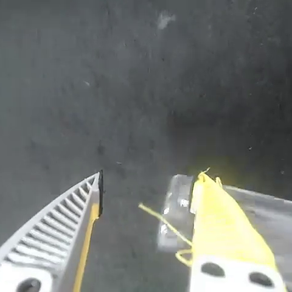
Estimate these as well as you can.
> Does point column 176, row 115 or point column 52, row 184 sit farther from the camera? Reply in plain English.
Point column 52, row 184 is the more distant one.
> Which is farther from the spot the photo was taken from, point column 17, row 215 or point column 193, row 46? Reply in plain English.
That's point column 17, row 215.
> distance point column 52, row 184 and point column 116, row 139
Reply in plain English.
Around 55 mm, point to point.
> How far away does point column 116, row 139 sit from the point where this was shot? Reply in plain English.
Its depth is about 165 mm.
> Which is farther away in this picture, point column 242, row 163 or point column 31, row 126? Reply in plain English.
Probably point column 31, row 126.
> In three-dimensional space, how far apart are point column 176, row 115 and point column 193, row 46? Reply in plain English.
Close to 38 mm.
